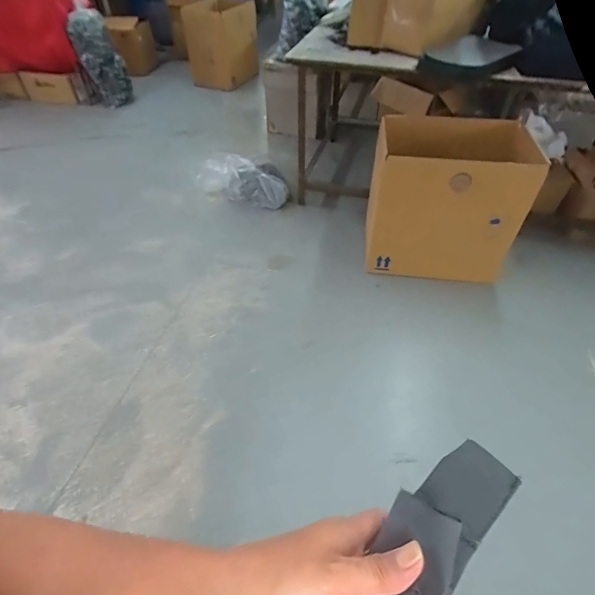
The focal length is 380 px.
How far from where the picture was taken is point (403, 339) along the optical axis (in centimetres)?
182.2

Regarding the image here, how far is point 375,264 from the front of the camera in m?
1.917

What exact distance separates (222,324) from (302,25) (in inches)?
76.56

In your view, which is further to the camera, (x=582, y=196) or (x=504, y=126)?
(x=582, y=196)

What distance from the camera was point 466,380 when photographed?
1794mm

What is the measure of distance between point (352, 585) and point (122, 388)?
5.313 ft

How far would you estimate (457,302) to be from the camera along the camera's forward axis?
1.869 m

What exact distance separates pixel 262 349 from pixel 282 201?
3.487ft

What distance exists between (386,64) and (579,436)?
181.1cm

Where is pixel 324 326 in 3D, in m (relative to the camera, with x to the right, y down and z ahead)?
(0.123, 0.129, 1.738)

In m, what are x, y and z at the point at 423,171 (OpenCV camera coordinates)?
(0.493, -0.495, 1.507)

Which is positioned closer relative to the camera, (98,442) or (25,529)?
(25,529)

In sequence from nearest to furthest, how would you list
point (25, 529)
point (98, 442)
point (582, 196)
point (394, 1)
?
1. point (25, 529)
2. point (98, 442)
3. point (394, 1)
4. point (582, 196)

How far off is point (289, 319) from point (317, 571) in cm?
157.7

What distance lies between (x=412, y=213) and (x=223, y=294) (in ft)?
3.175

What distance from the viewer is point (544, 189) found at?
7.386ft

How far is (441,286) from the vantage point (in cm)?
190.8

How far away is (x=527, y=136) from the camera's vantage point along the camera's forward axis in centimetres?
167.2

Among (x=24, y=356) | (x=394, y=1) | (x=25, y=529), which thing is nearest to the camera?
(x=25, y=529)

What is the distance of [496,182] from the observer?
153.4 centimetres

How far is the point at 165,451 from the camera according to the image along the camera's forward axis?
137.3 cm

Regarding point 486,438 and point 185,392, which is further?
point 486,438

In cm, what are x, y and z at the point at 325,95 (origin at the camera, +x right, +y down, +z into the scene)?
(18.8, -136.5, 259.7)
